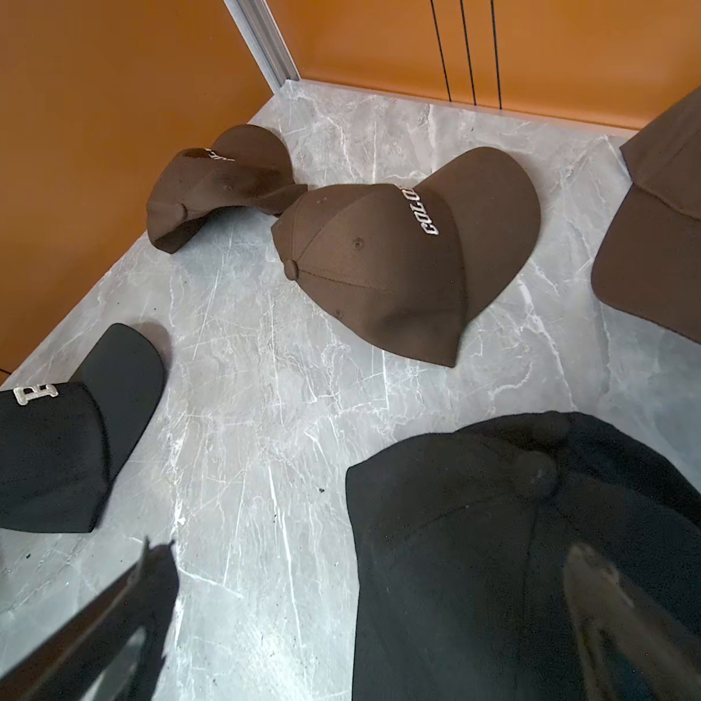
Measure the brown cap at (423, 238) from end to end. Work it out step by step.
Physical size: about 15.5 cm
Edge pixels: (345, 184), (500, 291)
Apparent size = sqrt((500 - 345)^2 + (291 - 184)^2) = 188 px
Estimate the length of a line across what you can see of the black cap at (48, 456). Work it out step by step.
Physical size: about 14.6 cm
Edge pixels: (16, 388), (84, 531)
Apparent size = sqrt((84 - 16)^2 + (531 - 388)^2) = 158 px
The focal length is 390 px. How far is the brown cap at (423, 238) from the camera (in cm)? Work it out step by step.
Distance = focal length * physical size / apparent size = 390 * 15.5 / 188 = 32.2 cm
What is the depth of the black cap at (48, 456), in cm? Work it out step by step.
Distance = focal length * physical size / apparent size = 390 * 14.6 / 158 = 36.0 cm
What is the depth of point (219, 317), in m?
0.452
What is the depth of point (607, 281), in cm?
29.4
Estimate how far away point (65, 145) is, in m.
0.528
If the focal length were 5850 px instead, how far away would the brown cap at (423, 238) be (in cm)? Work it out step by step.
Distance = focal length * physical size / apparent size = 5850 * 15.5 / 188 = 482.3 cm
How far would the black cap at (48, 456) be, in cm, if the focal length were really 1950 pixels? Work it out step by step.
Distance = focal length * physical size / apparent size = 1950 * 14.6 / 158 = 180.2 cm
